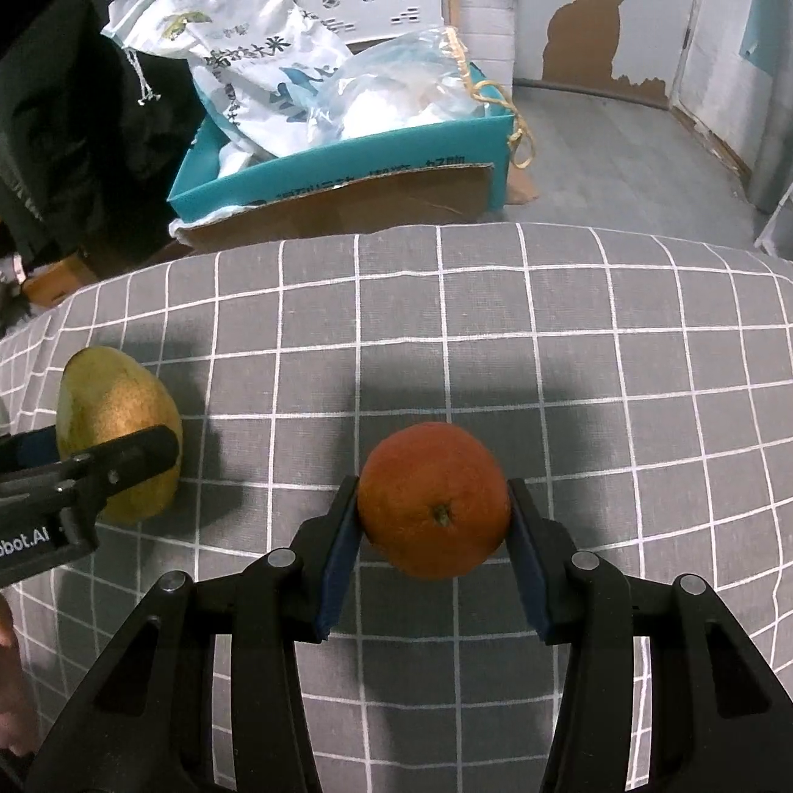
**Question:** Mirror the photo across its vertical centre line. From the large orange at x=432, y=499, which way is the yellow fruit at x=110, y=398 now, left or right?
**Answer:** right

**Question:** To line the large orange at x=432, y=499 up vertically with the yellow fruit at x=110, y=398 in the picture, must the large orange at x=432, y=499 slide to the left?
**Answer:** yes

